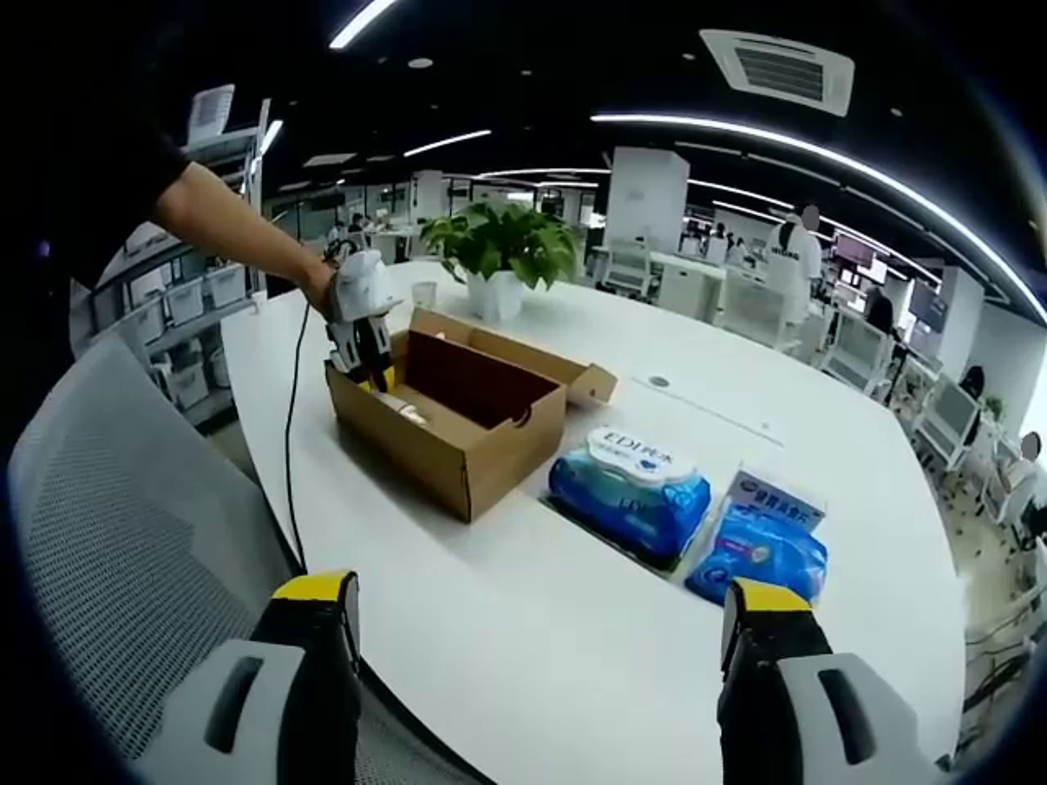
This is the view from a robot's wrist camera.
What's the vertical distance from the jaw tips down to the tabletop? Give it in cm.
15 cm
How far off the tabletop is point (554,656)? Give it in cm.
0 cm
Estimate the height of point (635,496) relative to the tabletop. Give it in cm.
5 cm
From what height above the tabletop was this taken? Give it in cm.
26 cm
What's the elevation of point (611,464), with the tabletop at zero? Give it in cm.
7 cm
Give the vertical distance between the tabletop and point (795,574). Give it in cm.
5 cm
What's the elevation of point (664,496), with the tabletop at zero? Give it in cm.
6 cm
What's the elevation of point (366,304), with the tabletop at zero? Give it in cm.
18 cm
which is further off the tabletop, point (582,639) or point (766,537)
point (766,537)
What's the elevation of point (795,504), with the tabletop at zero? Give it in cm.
5 cm
